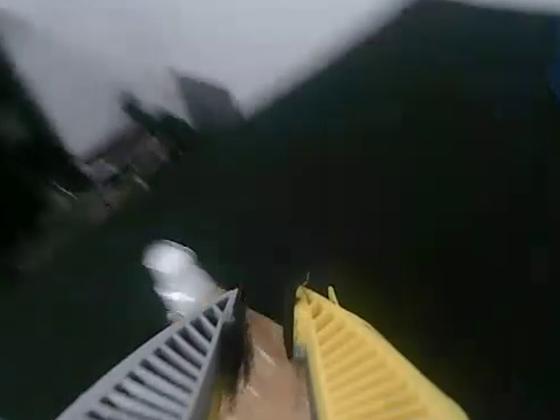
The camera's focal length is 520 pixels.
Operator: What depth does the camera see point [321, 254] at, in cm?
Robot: That's 45.6 cm.
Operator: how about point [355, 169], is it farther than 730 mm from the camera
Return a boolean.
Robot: false
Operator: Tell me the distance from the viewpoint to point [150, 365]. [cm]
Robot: Its depth is about 9.7 cm.
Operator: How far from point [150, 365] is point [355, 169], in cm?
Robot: It comes to 44.6 cm.
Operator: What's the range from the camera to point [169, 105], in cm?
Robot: It's 156.6 cm away.
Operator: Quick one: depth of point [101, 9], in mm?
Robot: It's roughly 1422 mm from the lens.
